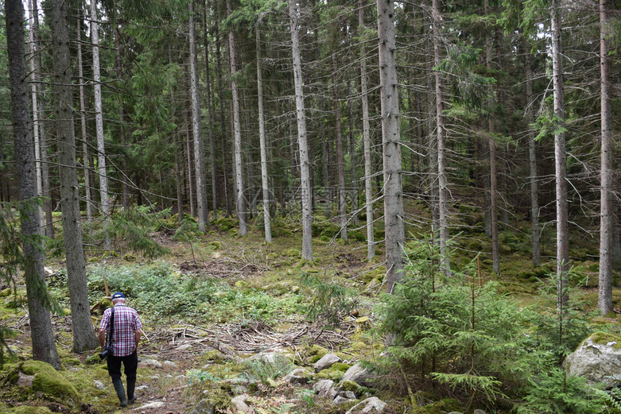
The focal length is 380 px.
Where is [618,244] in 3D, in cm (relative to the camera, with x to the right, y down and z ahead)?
(1582, 192, 2020)

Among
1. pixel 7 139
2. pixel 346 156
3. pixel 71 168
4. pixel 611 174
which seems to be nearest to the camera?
pixel 71 168

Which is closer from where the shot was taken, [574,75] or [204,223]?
[574,75]

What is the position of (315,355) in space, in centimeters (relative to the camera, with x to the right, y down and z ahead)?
(9, 304, 783)

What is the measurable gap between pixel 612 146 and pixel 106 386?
15.7 metres

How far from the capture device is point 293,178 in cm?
3103

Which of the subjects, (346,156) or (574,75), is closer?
(574,75)

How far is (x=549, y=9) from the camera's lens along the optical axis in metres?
11.8

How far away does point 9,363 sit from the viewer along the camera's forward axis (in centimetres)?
591

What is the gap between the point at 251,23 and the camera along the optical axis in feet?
59.7

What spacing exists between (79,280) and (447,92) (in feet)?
43.5

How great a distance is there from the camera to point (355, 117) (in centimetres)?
2227

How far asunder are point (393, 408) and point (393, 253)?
2632 mm

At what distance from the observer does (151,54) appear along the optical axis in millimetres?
19157

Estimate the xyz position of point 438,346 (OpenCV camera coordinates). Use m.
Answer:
(1.58, 1.73, 4.78)

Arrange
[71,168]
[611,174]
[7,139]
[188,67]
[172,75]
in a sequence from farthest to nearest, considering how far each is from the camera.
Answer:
[188,67] > [7,139] > [172,75] > [611,174] > [71,168]

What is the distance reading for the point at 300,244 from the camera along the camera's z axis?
2126cm

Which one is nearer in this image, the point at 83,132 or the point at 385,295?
the point at 385,295

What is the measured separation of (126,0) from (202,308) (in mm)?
7789

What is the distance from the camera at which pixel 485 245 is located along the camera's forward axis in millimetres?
22161

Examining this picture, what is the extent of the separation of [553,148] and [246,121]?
21.2 m

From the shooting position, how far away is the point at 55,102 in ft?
24.2

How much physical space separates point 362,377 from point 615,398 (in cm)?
314
